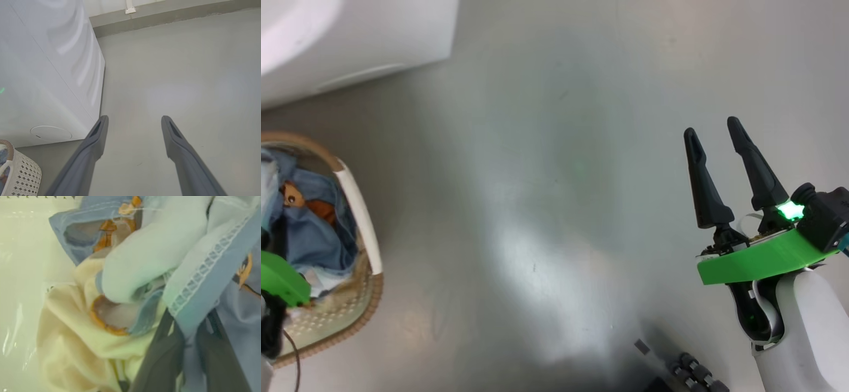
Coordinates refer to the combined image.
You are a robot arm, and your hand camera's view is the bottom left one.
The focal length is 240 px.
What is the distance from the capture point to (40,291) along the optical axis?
21.0cm

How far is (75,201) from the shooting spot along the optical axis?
19.3 centimetres

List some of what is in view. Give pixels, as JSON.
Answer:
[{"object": "clothes", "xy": [204, 241]}]

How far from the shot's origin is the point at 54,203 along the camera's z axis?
19.6 centimetres

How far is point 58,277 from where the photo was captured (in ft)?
0.675

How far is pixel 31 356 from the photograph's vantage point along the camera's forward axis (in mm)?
219
